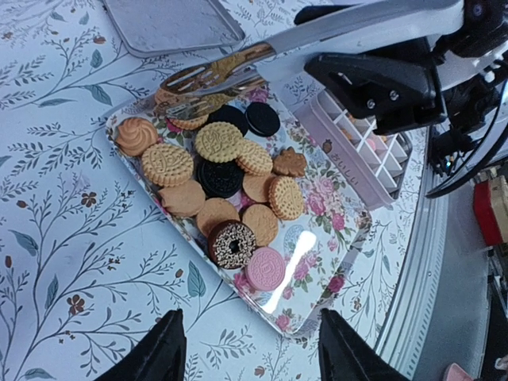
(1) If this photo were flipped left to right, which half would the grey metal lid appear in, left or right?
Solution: Right
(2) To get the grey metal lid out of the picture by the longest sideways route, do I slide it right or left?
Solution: Right
